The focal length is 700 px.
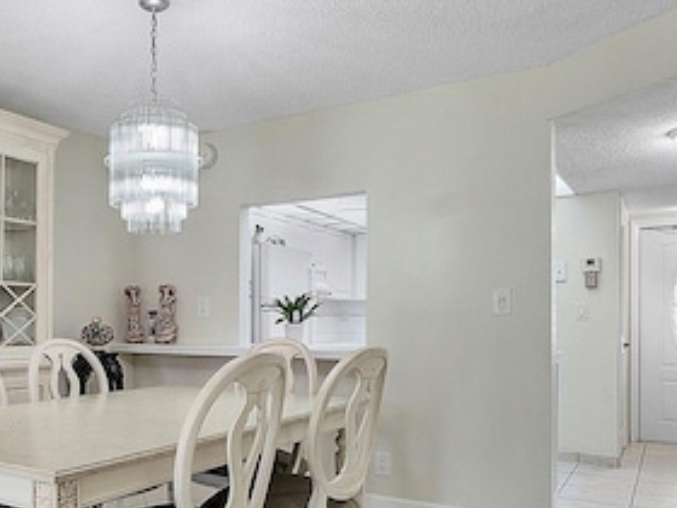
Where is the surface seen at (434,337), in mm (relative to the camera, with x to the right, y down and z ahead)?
(476, 449, 3760)

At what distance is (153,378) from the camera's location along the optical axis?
14.5 feet

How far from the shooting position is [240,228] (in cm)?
432

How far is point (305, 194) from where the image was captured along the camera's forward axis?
4154 mm

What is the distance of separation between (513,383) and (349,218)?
3678 mm

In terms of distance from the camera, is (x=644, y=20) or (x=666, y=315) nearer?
(x=644, y=20)

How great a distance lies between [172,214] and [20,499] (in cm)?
141

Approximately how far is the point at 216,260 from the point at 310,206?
6.60 ft

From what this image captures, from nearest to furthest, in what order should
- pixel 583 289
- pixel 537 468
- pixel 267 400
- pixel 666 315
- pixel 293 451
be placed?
pixel 267 400 → pixel 293 451 → pixel 537 468 → pixel 583 289 → pixel 666 315

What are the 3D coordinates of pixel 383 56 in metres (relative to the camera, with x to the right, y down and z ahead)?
(0.17, -0.88, 3.37)

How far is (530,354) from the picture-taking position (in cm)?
356

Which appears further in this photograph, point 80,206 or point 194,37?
point 80,206

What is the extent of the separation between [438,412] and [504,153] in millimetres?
1336

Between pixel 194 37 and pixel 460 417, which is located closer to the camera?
pixel 194 37

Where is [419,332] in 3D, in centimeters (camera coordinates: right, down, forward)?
(41, 43, 380)

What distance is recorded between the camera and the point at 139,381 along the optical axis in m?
4.45

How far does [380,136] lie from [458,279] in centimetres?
89

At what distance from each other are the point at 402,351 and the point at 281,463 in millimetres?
1172

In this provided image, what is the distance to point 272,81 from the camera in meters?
3.58

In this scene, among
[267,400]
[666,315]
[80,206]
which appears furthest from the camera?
[666,315]

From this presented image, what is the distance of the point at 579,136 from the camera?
156 inches

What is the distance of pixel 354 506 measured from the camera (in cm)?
239

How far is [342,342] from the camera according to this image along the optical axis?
7.64 meters
